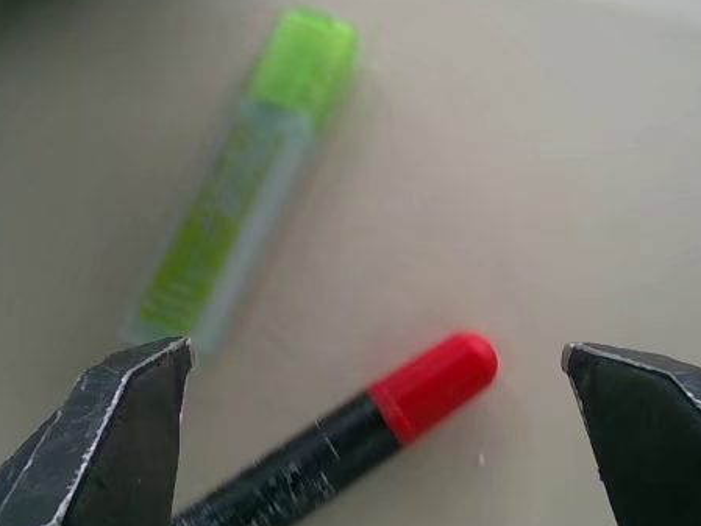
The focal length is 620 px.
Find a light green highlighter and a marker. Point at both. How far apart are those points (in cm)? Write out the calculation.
Light green highlighter: pixel (300, 77), depth ≈ 19.0 cm
Marker: pixel (394, 412), depth ≈ 16.1 cm
Gap in the image plane ≈ 10.2 cm
Depth gap = 19.0 − 16.1 = 2.9 cm
Distance = √(gap in the image plane² + depth gap²) = √(10.2² + 2.9²) = 10.6 cm
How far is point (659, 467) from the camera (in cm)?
7.5
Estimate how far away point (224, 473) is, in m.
0.173
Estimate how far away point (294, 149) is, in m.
0.186
